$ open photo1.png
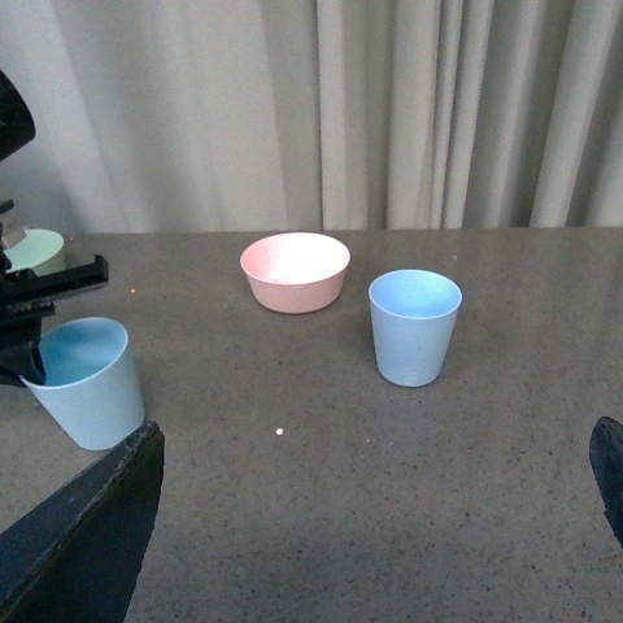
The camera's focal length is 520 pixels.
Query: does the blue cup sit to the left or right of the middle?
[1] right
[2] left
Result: [1]
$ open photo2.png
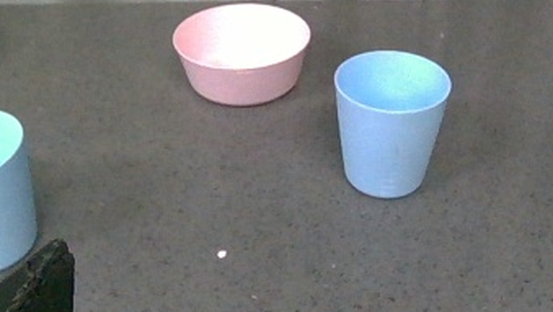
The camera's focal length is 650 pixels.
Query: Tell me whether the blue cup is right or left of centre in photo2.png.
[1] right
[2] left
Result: [1]
